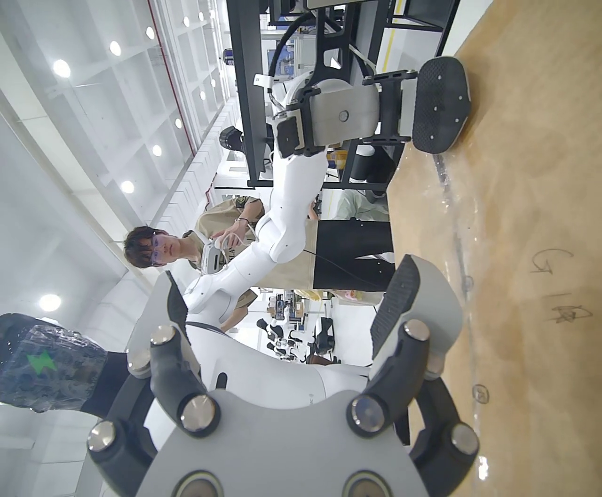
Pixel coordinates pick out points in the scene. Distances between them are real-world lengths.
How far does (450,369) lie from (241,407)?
17.4 centimetres

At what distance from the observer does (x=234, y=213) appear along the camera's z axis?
0.972 meters

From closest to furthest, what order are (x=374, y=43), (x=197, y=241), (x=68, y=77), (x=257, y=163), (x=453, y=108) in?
(x=453, y=108) → (x=374, y=43) → (x=257, y=163) → (x=197, y=241) → (x=68, y=77)

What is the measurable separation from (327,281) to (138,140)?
4801 mm

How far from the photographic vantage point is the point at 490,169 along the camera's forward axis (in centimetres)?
13.5

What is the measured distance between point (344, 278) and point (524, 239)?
0.827 m

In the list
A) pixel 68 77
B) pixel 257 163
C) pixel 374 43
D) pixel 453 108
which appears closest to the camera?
pixel 453 108

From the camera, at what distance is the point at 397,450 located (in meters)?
0.052

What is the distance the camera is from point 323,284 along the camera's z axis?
92.2cm

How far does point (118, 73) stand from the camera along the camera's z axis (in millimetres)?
3388

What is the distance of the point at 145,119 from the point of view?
13.339 ft

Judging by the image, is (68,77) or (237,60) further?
(68,77)

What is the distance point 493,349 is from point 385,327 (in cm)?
9.5

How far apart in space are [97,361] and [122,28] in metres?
5.356

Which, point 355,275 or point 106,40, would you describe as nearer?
point 355,275

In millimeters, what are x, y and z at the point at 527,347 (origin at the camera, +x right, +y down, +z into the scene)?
(115, 52, 109)

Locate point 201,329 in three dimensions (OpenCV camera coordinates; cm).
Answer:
(-21.6, 18.5, 49.4)

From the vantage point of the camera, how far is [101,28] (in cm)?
294.7

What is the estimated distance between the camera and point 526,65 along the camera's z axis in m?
0.105

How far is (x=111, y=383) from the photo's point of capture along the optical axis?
1.300 ft

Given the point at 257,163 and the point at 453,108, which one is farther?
the point at 257,163

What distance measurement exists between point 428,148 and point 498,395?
171mm

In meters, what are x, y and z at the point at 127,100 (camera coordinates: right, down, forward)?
(-2.964, -2.446, 3.649)
